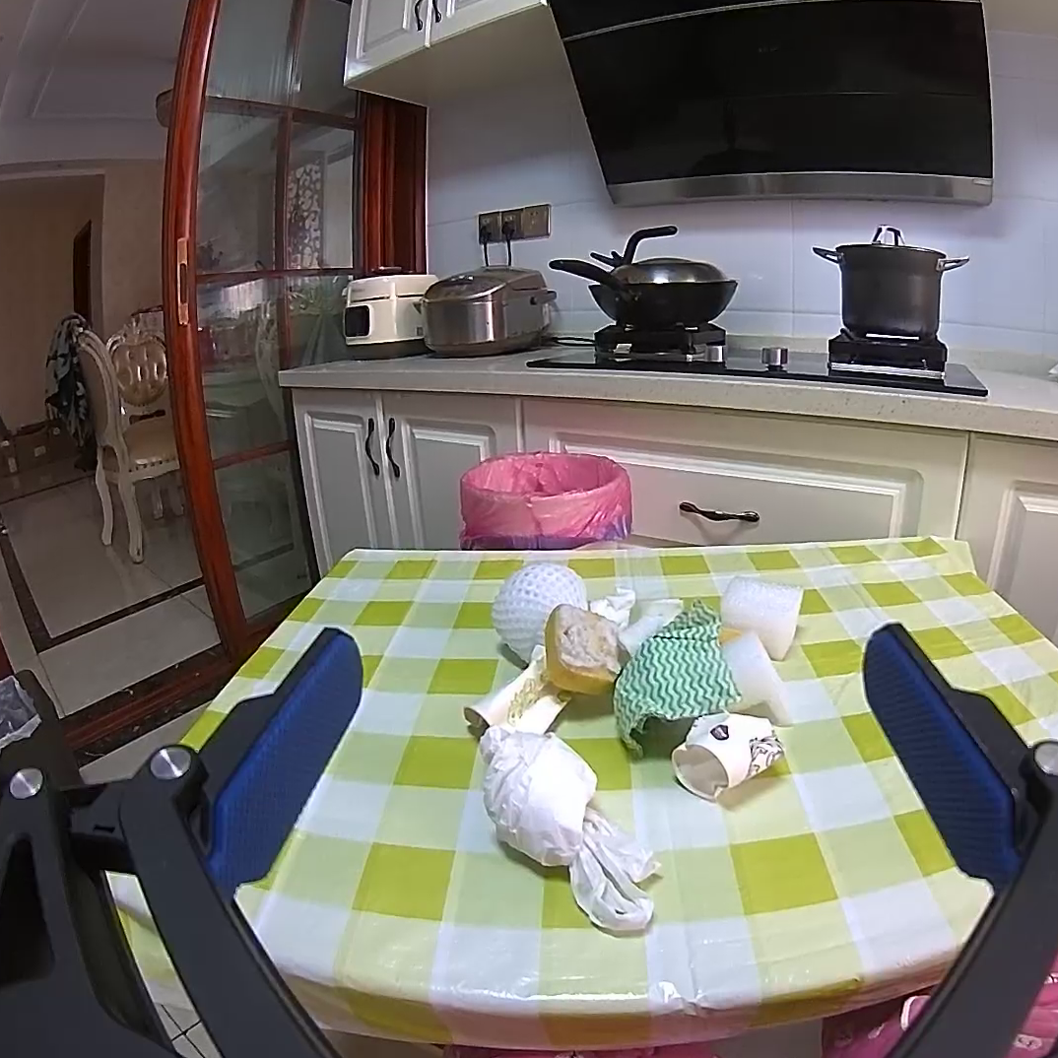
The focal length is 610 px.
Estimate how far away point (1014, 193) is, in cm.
103.7
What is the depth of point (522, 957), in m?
0.239
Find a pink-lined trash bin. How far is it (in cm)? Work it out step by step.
Location: (525, 514)
Opposite edges: (461, 500), (630, 500)
Apparent span = 630 - 461 = 169 px
Actual span: about 23.3 cm
Distance = focal length * actual span / apparent span = 610 * 23.3 / 169 = 84.1 cm
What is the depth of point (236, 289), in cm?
137.7
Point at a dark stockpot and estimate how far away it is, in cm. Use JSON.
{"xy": [887, 284], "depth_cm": 91.2}
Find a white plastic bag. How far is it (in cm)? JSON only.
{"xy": [536, 781], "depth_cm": 30.7}
